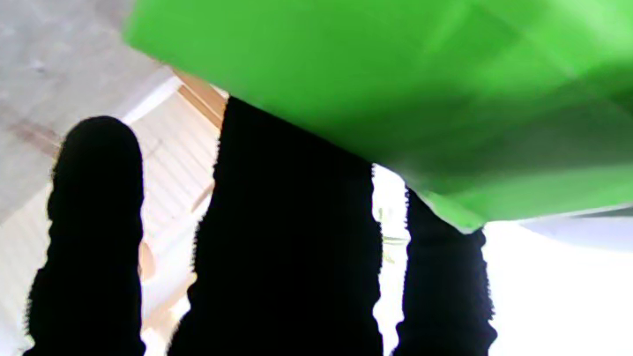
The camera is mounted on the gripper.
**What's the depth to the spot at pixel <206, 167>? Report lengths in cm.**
48.8 centimetres

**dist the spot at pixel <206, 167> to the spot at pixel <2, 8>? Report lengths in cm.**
33.1 centimetres

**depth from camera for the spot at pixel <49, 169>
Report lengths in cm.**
43.2 centimetres

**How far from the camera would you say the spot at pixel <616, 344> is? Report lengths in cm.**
44.3 centimetres

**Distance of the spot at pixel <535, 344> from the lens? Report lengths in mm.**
452 millimetres

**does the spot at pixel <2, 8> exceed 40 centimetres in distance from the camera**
no

